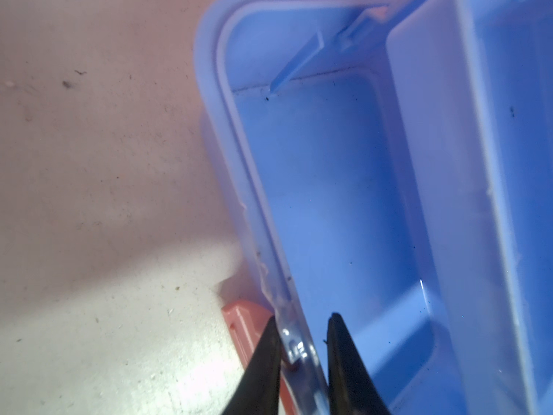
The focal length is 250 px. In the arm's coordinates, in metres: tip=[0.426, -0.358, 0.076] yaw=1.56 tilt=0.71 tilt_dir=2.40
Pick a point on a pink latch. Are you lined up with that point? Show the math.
Pink latch: pixel (240, 317)
Going straight down, the gripper lands at: (299, 332)
Error right in the picture ≈ -0.008 m
Error up in the picture ≈ -0.011 m (measured parallel to the ground, though from here the point appears above the landing spot)
Picture right, in the arm's axes = (cos(yaw), sin(yaw)) = (cos(1.56), sin(1.56)) = (0.011, 1.000)
Picture up, in the arm's axes = (-sin(yaw), cos(yaw)) = (-1.000, 0.011)
Move = error right · picture right + error up · picture up = -0.008 · (0.011, 1.000) + (-0.011) · (-1.000, 0.011) = (0.011, -0.008) m
Target = tip + move = (0.426, -0.358) + (0.011, -0.008) = (0.437, -0.366) m
Length of the move = √(0.011² + (-0.008)²) = 0.014 m
Lined up (within 0.02 m)? 0.014 < 0.02, so yes
